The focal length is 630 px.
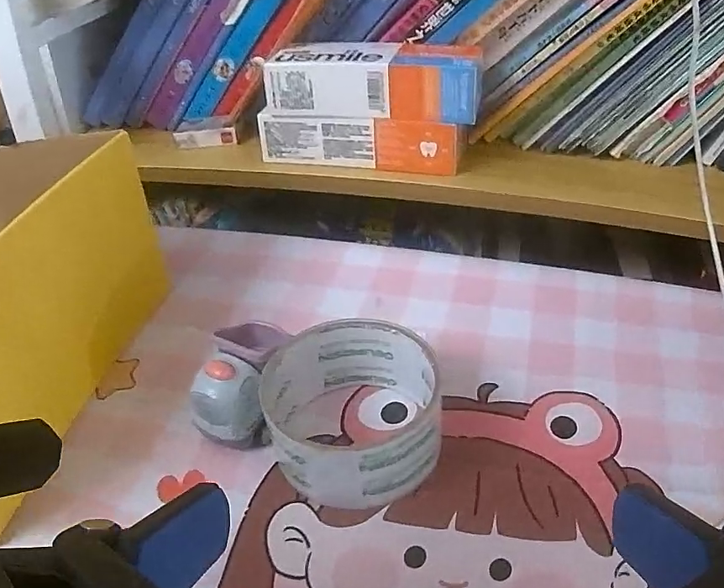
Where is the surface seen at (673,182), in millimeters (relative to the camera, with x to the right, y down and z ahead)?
(222, -84, 408)

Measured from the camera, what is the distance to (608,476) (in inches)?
10.74

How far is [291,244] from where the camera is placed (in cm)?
44.5

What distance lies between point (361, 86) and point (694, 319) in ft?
0.861

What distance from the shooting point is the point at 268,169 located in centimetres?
45.5

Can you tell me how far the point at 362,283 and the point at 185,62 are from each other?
25.5 centimetres

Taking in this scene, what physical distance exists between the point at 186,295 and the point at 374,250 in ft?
0.431

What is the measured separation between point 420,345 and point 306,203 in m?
0.302

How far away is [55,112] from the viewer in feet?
1.700

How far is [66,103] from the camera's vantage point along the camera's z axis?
525 millimetres

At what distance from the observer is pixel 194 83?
0.498 meters

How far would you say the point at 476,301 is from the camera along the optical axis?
381mm

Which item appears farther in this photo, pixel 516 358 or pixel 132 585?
pixel 516 358

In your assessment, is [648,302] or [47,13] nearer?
[648,302]

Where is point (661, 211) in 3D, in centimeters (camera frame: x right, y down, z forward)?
(19.8, -5.8, 38.3)

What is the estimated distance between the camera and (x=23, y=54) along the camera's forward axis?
423 mm

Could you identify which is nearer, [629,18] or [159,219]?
[629,18]

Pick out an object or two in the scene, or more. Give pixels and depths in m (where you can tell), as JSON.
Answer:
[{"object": "clear tape roll", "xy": [354, 412]}, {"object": "yellow cardboard box", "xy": [44, 302], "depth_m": 0.297}, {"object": "white cable", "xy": [695, 117]}]
